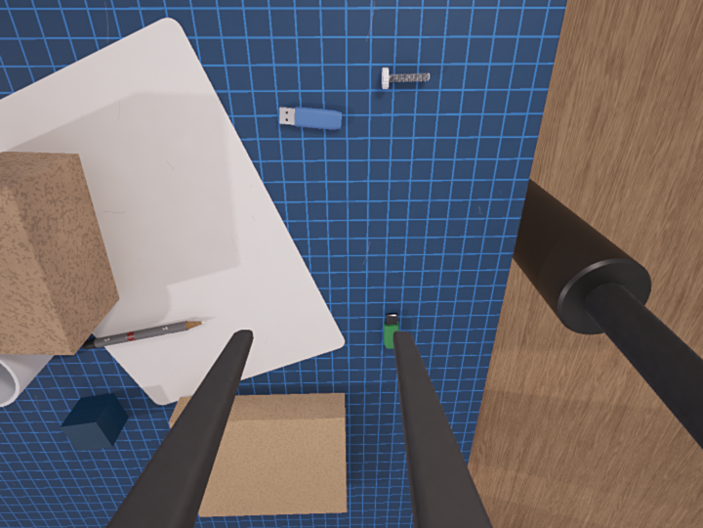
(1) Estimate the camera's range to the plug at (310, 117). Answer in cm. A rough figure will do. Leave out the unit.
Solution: 33
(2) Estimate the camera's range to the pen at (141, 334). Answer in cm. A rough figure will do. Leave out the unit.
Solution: 42
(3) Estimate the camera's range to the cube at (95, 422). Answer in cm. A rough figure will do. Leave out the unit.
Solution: 44
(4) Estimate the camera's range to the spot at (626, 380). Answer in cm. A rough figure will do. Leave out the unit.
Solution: 162
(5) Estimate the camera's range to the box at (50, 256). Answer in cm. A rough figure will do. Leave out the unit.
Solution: 31
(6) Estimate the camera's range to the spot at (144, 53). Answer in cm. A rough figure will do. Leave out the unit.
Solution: 31
